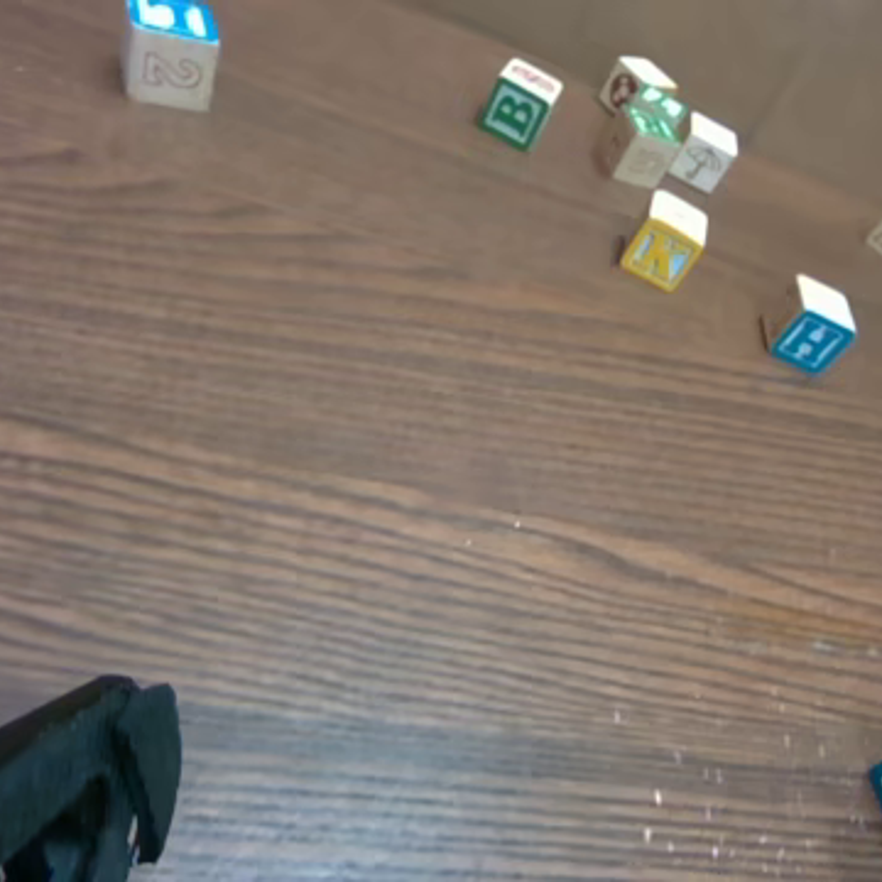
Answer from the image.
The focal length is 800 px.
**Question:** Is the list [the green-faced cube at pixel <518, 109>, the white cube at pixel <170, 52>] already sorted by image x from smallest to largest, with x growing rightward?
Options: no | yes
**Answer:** no

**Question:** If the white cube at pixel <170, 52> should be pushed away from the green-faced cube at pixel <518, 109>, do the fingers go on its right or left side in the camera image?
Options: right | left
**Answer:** right

